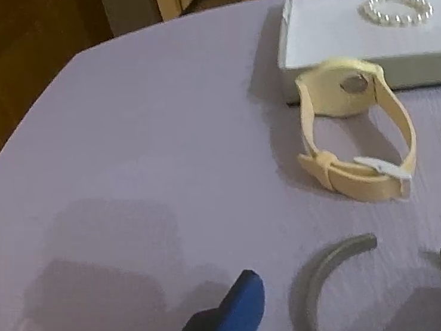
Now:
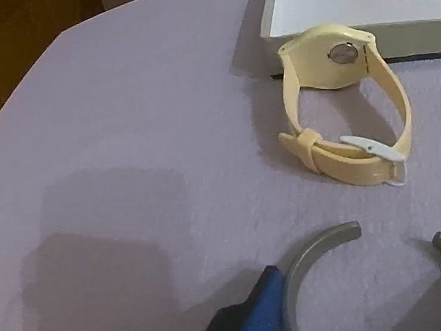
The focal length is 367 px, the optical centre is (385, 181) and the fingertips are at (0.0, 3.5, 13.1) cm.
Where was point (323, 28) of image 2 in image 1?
[336, 61]
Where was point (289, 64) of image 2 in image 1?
[306, 94]
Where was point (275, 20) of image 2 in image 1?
[289, 51]
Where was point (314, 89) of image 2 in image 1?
[327, 116]
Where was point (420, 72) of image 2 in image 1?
[423, 100]
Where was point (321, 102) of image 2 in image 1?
[333, 128]
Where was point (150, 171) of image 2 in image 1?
[174, 189]
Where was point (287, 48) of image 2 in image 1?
[303, 78]
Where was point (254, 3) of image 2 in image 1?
[267, 34]
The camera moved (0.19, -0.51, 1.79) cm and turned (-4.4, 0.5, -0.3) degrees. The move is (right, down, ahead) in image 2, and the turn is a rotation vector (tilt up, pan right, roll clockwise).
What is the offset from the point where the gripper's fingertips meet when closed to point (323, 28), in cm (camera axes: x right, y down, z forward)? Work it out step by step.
Same point in image 1: (336, 61)
Lens distortion: too large to triangulate
Depth by eye ≈ 15.7 cm
Right of the camera ≈ -2.9 cm
Down from the camera ≈ -7.1 cm
From the fingertips = (right, down, depth) − fingertips = (-2.9, -7.1, 15.7) − (0.0, 3.5, 13.1) = (-2.9, -10.6, 2.6) cm
If I closed now, would that point be between the fingertips? no
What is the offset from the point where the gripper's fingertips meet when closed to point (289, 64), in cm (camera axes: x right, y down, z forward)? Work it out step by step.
Same point in image 1: (306, 94)
Lens distortion: too large to triangulate
Depth by eye ≈ 16.4 cm
Right of the camera ≈ -4.6 cm
Down from the camera ≈ -5.5 cm
From the fingertips = (right, down, depth) − fingertips = (-4.6, -5.5, 16.4) − (0.0, 3.5, 13.1) = (-4.6, -9.0, 3.3) cm
If I closed now, would that point be between the fingertips? no
